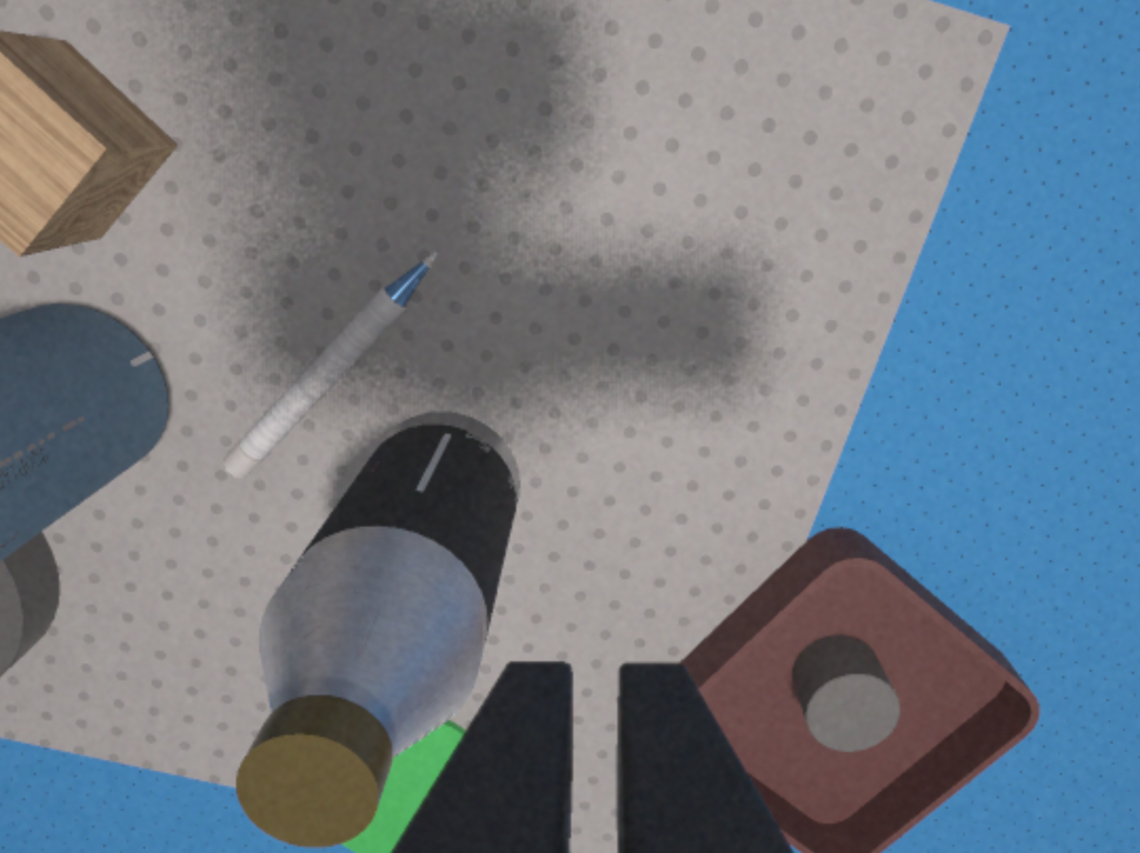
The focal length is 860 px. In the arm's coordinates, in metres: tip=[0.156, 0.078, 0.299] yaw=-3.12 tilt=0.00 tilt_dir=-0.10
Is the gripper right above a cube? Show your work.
Cube: at (36, 140)
Going straight down, the gripper lands at: (602, 295)
Gap right in the picture ~ -0.167 m
Gap up in the picture ~ 0.052 m
Picture right, in the arm's axes = (cos(yaw), sin(yaw)) = (cos(-3.12), sin(-3.12)) = (-1.000, -0.022)
Picture up, in the arm's axes = (-sin(yaw), cos(yaw)) = (0.022, -1.000)
Move = gap right * picture right + gap up * picture up = -0.167 * (-1.000, -0.022) + 0.052 * (0.022, -1.000) = (0.168, -0.048) m
Goal = tip + move = (0.156, 0.078) + (0.168, -0.048) = (0.324, 0.030) m
Distance to move = sqrt(0.168**2 + (-0.048)**2) = 0.175 m
Lined up (within 0.02 m)? 0.175 >= 0.02, so no
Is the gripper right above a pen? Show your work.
Pen: at (325, 371)
Going straight down, the gripper lands at: (602, 295)
Gap right in the picture ~ -0.101 m
Gap up in the picture ~ -0.027 m
Picture right, in the arm's axes = (cos(yaw), sin(yaw)) = (cos(-3.12), sin(-3.12)) = (-1.000, -0.022)
Picture up, in the arm's axes = (-sin(yaw), cos(yaw)) = (0.022, -1.000)
Move = gap right * picture right + gap up * picture up = -0.101 * (-1.000, -0.022) + (-0.027) * (0.022, -1.000) = (0.100, 0.029) m
Goal = tip + move = (0.156, 0.078) + (0.100, 0.029) = (0.256, 0.107) m
Distance to move = sqrt(0.100**2 + 0.029**2) = 0.104 m
Lined up (within 0.02 m)? 0.104 >= 0.02, so no
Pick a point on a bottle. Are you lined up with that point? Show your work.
Bottle: at (380, 626)
Going straight down, the gripper lands at: (602, 295)
Gap right in the picture ~ -0.052 m
Gap up in the picture ~ -0.056 m
Picture right, in the arm's axes = (cos(yaw), sin(yaw)) = (cos(-3.12), sin(-3.12)) = (-1.000, -0.022)
Picture up, in the arm's axes = (-sin(yaw), cos(yaw)) = (0.022, -1.000)
Move = gap right * picture right + gap up * picture up = -0.052 * (-1.000, -0.022) + (-0.056) * (0.022, -1.000) = (0.051, 0.057) m
Goal = tip + move = (0.156, 0.078) + (0.051, 0.057) = (0.207, 0.135) m
Distance to move = sqrt(0.051**2 + 0.057**2) = 0.076 m
Lined up (within 0.02 m)? 0.076 >= 0.02, so no
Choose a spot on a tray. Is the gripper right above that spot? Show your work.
Tray: at (921, 668)
Going straight down, the gripper lands at: (602, 295)
Gap right in the picture ~ 0.138 m
Gap up in the picture ~ -0.156 m
Picture right, in the arm's axes = (cos(yaw), sin(yaw)) = (cos(-3.12), sin(-3.12)) = (-1.000, -0.022)
Picture up, in the arm's axes = (-sin(yaw), cos(yaw)) = (0.022, -1.000)
Move = gap right * picture right + gap up * picture up = 0.138 * (-1.000, -0.022) + (-0.156) * (0.022, -1.000) = (-0.141, 0.153) m
Goal = tip + move = (0.156, 0.078) + (-0.141, 0.153) = (0.015, 0.231) m
Distance to move = sqrt((-0.141)**2 + 0.153**2) = 0.208 m
Lined up (within 0.02 m)? 0.208 >= 0.02, so no
